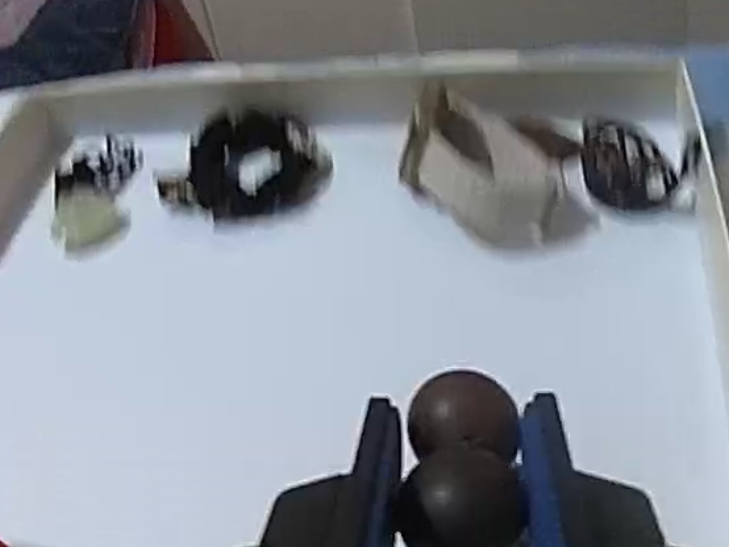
[INFO] the black scrunchie at 208,188 distance from the white tray at 136,396: 10.1cm.
[INFO] true width of the black scrunchie at 208,188: 6.4cm.
[INFO] the white tray at 136,396 distance from viewpoint: 27.7cm.
